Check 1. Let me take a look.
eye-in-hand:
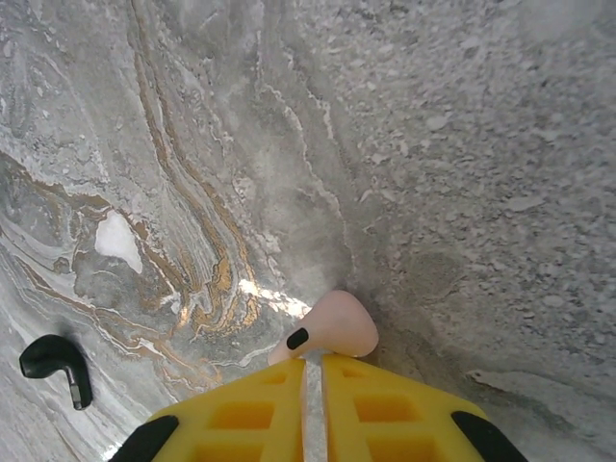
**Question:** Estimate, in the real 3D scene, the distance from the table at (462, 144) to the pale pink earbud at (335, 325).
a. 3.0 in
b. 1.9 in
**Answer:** b

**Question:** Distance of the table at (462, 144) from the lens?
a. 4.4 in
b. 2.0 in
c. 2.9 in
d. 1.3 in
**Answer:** c

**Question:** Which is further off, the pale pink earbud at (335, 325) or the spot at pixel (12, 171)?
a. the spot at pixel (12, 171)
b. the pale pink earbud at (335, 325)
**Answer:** a

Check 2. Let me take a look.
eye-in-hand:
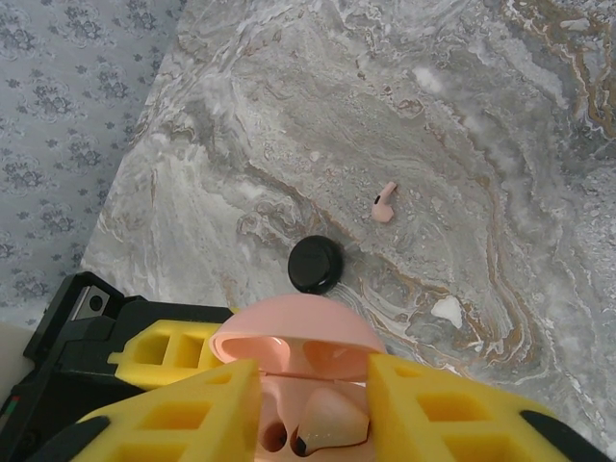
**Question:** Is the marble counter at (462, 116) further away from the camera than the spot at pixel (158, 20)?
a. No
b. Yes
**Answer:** a

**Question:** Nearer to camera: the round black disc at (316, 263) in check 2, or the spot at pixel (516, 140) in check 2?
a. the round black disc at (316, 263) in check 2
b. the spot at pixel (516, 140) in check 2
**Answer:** b

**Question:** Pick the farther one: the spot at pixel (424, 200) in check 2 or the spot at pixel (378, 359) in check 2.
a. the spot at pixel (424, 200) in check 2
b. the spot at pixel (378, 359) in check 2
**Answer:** a

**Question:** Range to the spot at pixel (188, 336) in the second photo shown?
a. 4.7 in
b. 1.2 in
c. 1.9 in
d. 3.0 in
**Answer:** a

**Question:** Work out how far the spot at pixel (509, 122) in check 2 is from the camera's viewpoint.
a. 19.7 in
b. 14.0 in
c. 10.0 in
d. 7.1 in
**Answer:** c

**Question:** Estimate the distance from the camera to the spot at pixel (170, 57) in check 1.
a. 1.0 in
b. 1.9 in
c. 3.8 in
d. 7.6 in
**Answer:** c

